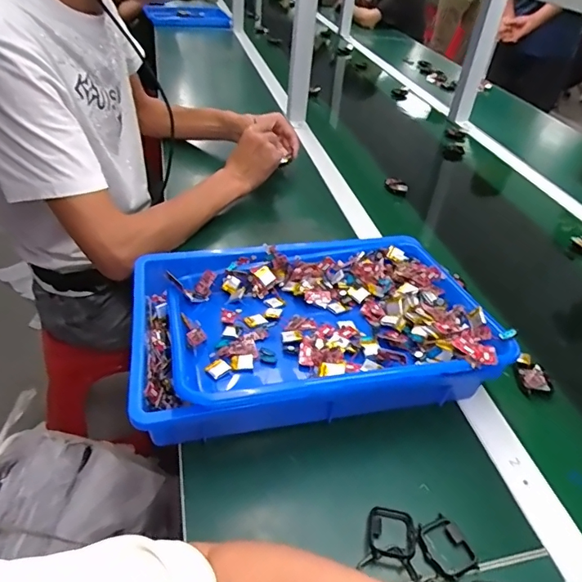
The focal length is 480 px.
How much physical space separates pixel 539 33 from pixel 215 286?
8.451ft

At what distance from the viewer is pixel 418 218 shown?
1575mm

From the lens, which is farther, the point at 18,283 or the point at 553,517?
the point at 18,283

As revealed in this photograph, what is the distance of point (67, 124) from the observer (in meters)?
0.66

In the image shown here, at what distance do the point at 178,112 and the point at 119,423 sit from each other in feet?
2.61

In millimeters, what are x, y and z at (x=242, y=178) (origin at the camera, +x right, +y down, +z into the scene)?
(-85, -196, 835)

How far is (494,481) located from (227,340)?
0.29 meters

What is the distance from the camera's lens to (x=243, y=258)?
0.62 m

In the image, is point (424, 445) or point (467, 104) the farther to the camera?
point (467, 104)

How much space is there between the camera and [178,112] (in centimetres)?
102.9

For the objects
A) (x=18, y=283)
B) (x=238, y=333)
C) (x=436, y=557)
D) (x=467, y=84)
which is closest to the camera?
(x=436, y=557)

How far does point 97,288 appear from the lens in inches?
35.77

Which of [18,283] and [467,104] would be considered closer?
[467,104]

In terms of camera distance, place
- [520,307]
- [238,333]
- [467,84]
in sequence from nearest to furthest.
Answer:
1. [238,333]
2. [467,84]
3. [520,307]

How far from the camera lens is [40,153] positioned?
0.63 meters

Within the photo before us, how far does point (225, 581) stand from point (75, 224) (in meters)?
0.55

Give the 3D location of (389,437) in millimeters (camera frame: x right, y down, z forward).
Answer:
(100, 149, 487)

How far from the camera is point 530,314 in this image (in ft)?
4.87

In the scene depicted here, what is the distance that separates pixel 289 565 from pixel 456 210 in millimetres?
1398

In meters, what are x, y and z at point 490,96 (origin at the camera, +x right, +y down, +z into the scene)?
(1.003, -0.979, 2.417)

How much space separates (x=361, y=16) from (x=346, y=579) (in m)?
2.80

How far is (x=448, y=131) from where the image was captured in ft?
4.11

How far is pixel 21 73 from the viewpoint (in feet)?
2.05
